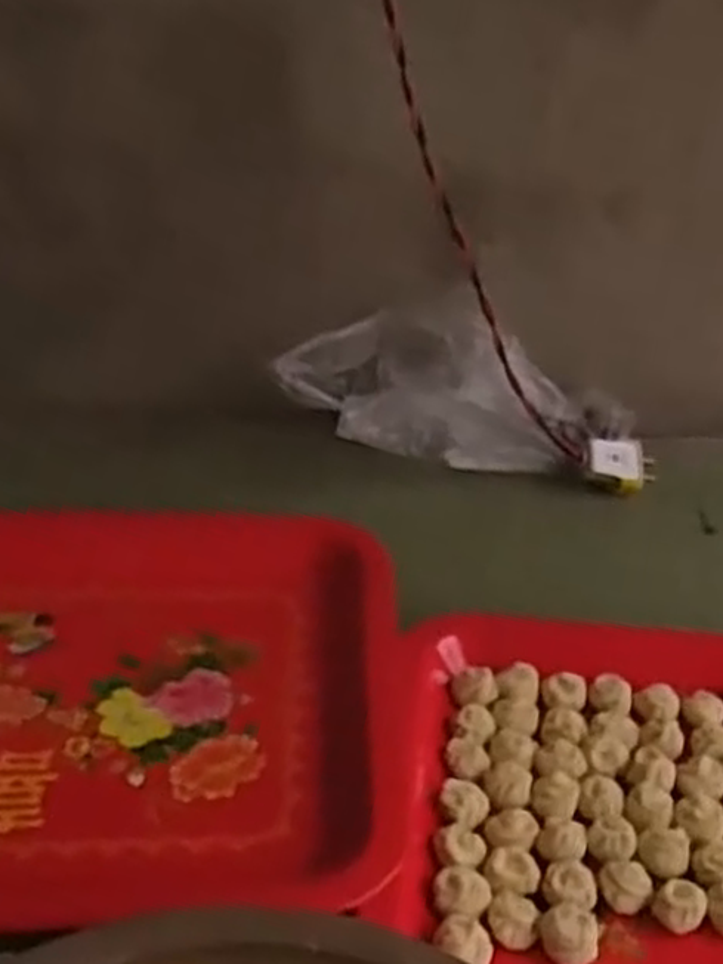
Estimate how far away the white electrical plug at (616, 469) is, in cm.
75.0
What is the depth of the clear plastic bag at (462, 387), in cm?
74.1
